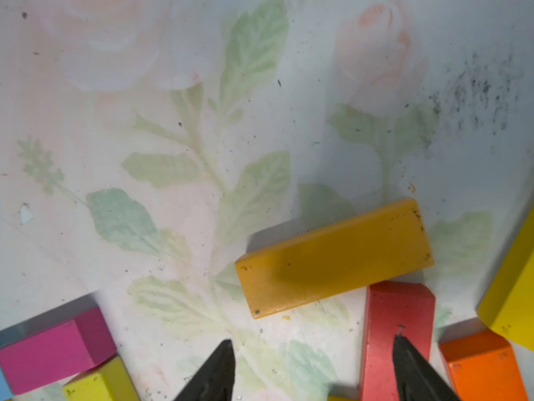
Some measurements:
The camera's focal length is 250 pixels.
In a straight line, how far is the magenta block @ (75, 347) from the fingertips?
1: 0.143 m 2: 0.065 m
1
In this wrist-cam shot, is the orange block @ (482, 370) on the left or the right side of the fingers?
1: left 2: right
2
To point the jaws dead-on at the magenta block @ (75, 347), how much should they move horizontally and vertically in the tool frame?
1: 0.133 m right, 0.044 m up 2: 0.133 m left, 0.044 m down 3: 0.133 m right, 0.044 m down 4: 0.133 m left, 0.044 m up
2
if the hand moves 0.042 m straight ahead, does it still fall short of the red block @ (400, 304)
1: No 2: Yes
1
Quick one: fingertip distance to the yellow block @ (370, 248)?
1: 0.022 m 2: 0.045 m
2
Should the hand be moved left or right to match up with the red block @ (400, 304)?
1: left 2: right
2
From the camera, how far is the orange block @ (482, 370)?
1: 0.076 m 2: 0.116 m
2
